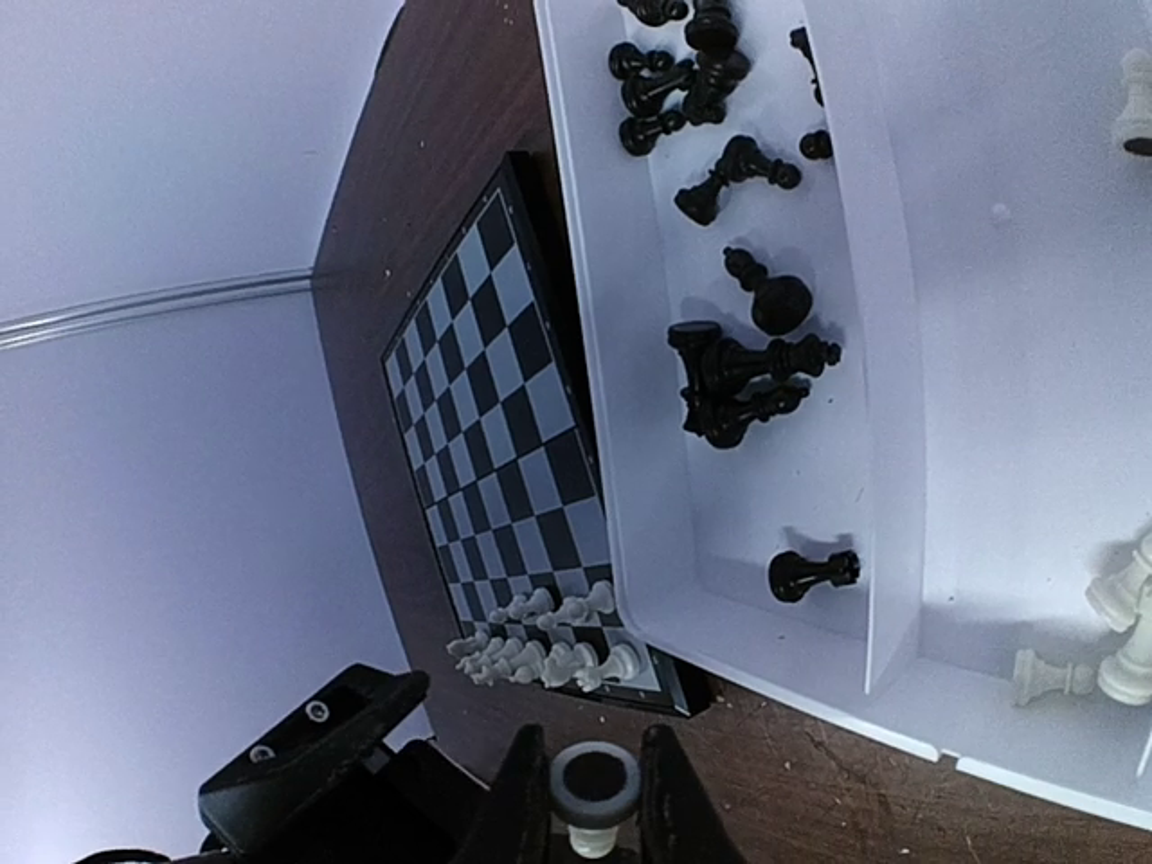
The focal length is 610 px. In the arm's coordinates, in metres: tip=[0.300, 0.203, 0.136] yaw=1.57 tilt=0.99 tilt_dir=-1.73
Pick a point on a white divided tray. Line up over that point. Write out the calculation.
White divided tray: at (969, 243)
Where the gripper would land: (595, 754)
Gap right in the picture ≈ 0.000 m
Gap up in the picture ≈ 0.084 m
Picture right, in the arm's axes = (cos(yaw), sin(yaw)) = (cos(1.57), sin(1.57)) = (0.001, 1.000)
Picture up, in the arm's axes = (-sin(yaw), cos(yaw)) = (-1.000, 0.001)
Move = gap right * picture right + gap up * picture up = 0.000 * (0.001, 1.000) + 0.084 * (-1.000, 0.001) = (-0.084, 0.000) m
Target = tip + move = (0.300, 0.203) + (-0.084, 0.000) = (0.216, 0.203) m
Length of the move = sqrt((-0.084)^2 + 0.000^2) = 0.084 m
Lined up before the move (within 0.02 m)? 0.084 >= 0.02, so no
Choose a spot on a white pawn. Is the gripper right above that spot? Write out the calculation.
White pawn: at (1034, 675)
Where the gripper would land: (595, 754)
Gap right in the picture ≈ 0.043 m
Gap up in the picture ≈ -0.022 m (as if seen from straight overhead; perspective puts the point's pixel above the landing spot)
Picture right, in the arm's axes = (cos(yaw), sin(yaw)) = (cos(1.57), sin(1.57)) = (0.001, 1.000)
Picture up, in the arm's axes = (-sin(yaw), cos(yaw)) = (-1.000, 0.001)
Move = gap right * picture right + gap up * picture up = 0.043 * (0.001, 1.000) + (-0.022) * (-1.000, 0.001) = (0.022, 0.043) m
Target = tip + move = (0.300, 0.203) + (0.022, 0.043) = (0.322, 0.246) m
Length of the move = sqrt(0.022^2 + 0.043^2) = 0.048 m
Lined up (within 0.02 m)? 0.048 >= 0.02, so no
